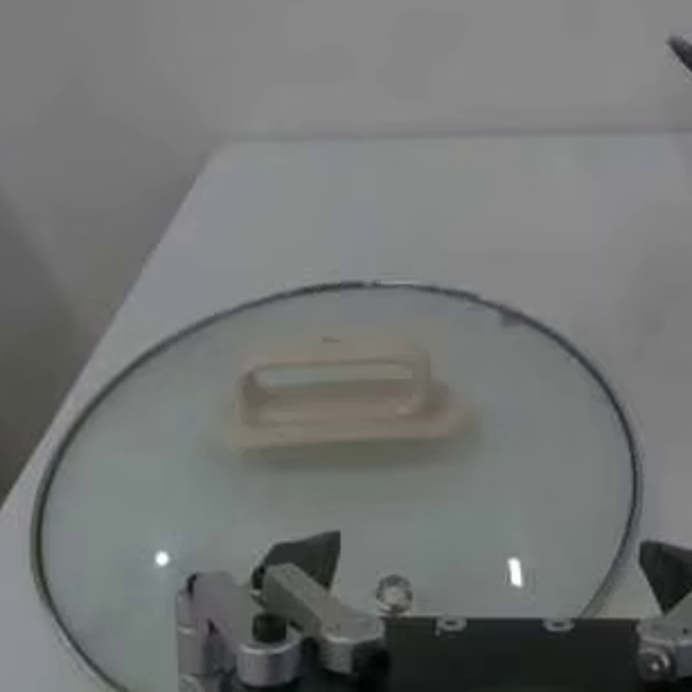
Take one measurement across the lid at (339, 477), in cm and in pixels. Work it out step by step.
Physical size ≈ 27.9 cm
Opposite edges: (34, 555), (619, 406)
Apparent size = √((619 - 34)² + (555 - 406)²) = 604 px
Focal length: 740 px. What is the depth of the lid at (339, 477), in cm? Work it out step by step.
Depth = focal length · physical size / apparent size = 740 · 27.9 / 604 = 34.2 cm
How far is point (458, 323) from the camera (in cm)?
43.2
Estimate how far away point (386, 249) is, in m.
0.502
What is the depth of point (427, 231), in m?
0.520
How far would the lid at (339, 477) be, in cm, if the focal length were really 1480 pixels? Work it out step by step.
Depth = focal length · physical size / apparent size = 1480 · 27.9 / 604 = 68.4 cm
